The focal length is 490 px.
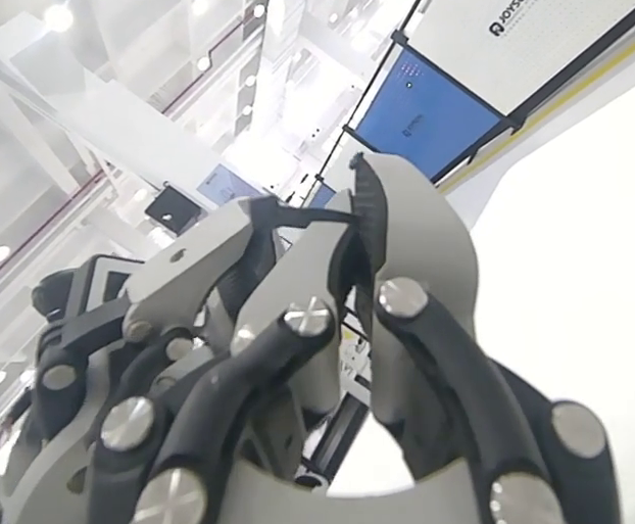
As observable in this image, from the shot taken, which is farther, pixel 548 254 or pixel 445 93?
pixel 445 93

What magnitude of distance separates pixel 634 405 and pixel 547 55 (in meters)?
2.71

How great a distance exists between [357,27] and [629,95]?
25.534 feet

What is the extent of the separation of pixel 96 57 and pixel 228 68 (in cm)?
203.9

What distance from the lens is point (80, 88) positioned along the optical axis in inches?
212.54

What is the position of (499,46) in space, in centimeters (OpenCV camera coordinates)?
(109.6, -127.3, 246.1)

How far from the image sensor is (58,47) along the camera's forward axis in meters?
5.10

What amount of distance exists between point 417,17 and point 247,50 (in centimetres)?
552.3

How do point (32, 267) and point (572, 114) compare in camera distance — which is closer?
point (572, 114)

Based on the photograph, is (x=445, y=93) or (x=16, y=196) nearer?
(x=445, y=93)

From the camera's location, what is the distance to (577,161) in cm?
44.1

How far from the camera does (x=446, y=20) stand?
2.52 m

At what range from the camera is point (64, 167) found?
707.1 cm

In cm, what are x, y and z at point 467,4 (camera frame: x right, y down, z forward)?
(87.3, -147.1, 236.6)

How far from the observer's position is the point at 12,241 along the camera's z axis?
7271mm

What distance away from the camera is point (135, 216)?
25.684ft

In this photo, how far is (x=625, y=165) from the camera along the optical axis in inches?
14.13
